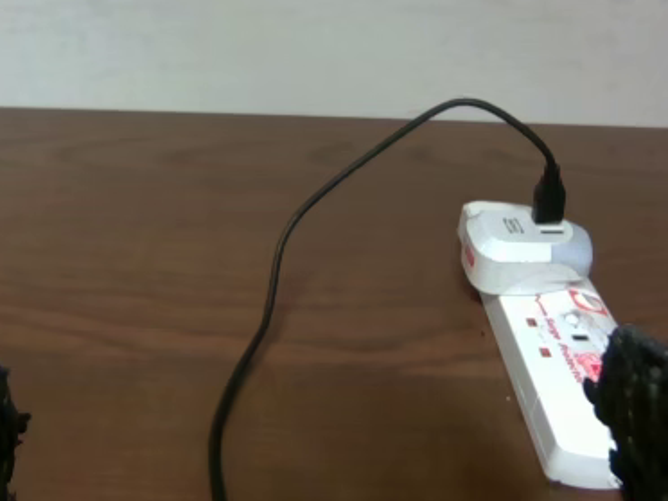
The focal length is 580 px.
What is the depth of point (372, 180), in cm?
50.0
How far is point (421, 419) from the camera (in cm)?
28.9
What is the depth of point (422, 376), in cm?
31.4
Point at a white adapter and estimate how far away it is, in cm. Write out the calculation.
Position in the image: (528, 261)
Endpoints: (504, 360), (611, 318)
Apparent size = √((611 - 504)² + (360 - 318)²) = 115 px
Actual size ≈ 6.4 cm
Distance from the camera = focal length · actual size / apparent size = 580 · 6.4 / 115 = 32.3 cm
